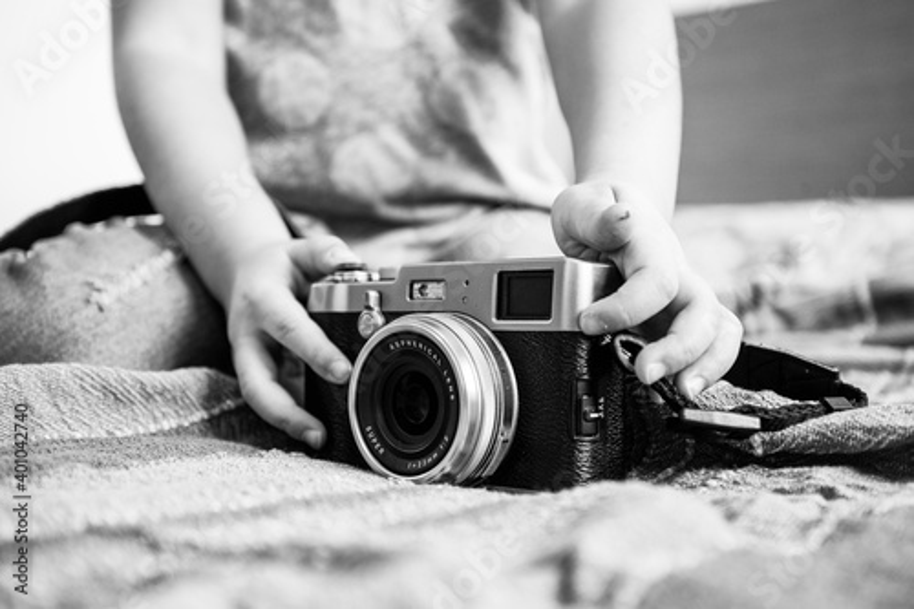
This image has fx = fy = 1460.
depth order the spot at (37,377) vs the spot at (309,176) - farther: The spot at (309,176)
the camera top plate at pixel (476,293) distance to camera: 0.552 m
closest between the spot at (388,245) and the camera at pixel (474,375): The camera at pixel (474,375)
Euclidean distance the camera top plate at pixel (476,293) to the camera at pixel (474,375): 0.039 m
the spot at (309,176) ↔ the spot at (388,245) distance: 0.056 m
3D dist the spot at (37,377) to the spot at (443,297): 0.167 m
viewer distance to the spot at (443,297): 0.562 m
